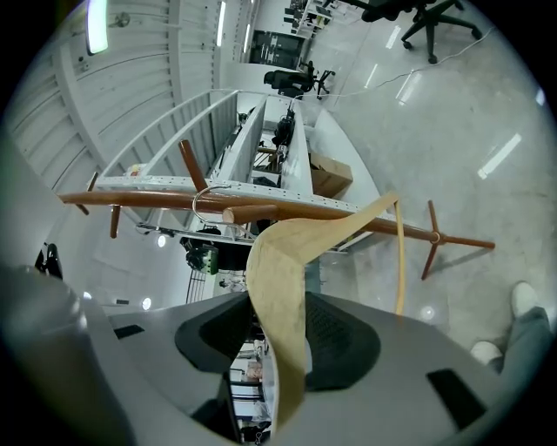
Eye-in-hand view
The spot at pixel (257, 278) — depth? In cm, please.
I'd say 9.3 cm.
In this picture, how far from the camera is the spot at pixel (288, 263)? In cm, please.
The spot at pixel (288, 263) sits about 9.7 cm away.
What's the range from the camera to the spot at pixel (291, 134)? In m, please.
Somewhere near 1.147 m.
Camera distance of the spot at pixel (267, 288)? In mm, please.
Approximately 90 mm.
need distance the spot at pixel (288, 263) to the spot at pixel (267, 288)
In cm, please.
Estimated: 2.4 cm.
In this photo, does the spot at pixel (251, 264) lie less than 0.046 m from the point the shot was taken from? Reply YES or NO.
NO
